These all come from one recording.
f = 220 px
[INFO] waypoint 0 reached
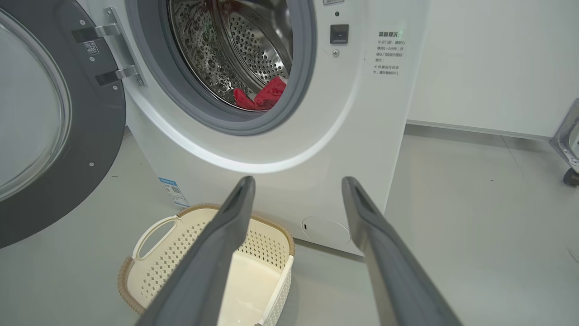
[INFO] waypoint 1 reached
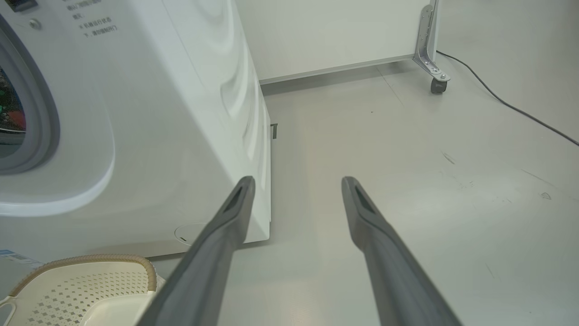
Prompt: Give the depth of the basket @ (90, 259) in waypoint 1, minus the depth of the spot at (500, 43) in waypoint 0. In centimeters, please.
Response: -25.7

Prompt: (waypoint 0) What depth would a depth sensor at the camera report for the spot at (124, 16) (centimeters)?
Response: 35.9

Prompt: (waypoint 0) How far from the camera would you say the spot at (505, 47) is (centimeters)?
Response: 61.7

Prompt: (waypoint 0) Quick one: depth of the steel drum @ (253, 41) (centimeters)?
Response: 68.5

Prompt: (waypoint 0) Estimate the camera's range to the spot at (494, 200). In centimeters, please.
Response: 61.4

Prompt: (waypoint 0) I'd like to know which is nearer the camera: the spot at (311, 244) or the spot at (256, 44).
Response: spot at (311, 244)

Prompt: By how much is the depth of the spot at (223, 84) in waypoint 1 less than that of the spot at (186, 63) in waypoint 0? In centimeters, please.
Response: 12.6

